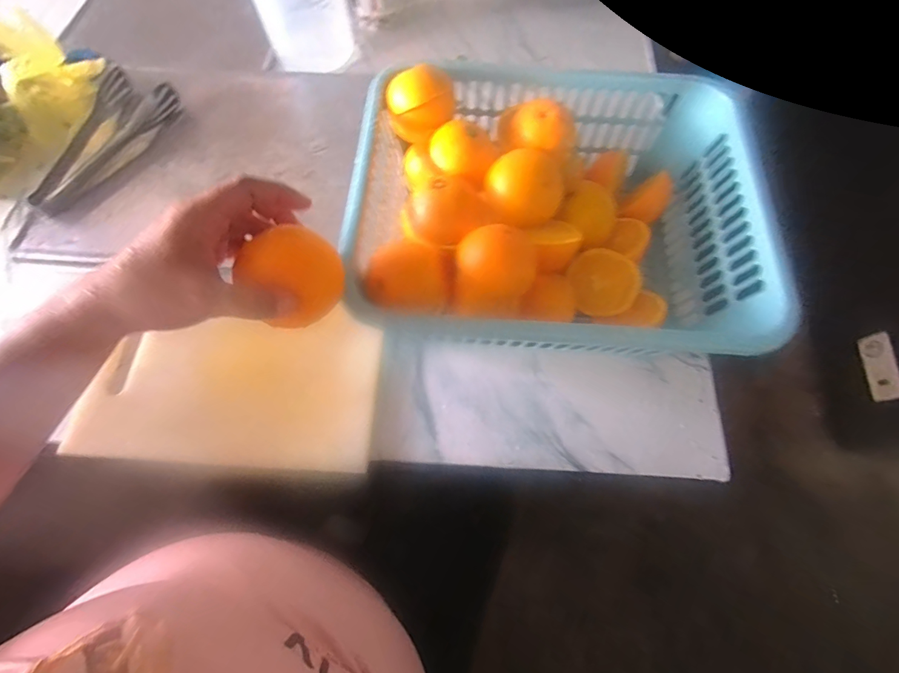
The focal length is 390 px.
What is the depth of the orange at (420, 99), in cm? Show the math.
Edges: (419, 63), (419, 143)
Real size ≈ 8.4 cm
Size in pixels = 143 − 63 = 80 px
Depth = focal length × real size / size in pixels = 390 × 8.4 / 80 = 41.0 cm
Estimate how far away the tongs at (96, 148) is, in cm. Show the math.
Edges: (126, 73), (42, 213)
Real size ≈ 21.1 cm
Size in pixels = √((126 − 42)² + (213 − 73)²) = 163 px
Depth = focal length × real size / size in pixels = 390 × 21.1 / 163 = 50.5 cm
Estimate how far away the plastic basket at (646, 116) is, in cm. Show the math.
Edges: (337, 243), (792, 272)
Real size ≈ 48.7 cm
Size in pixels = √((792 − 337)² + (272 − 243)²) = 456 px
Depth = focal length × real size / size in pixels = 390 × 48.7 / 456 = 41.7 cm
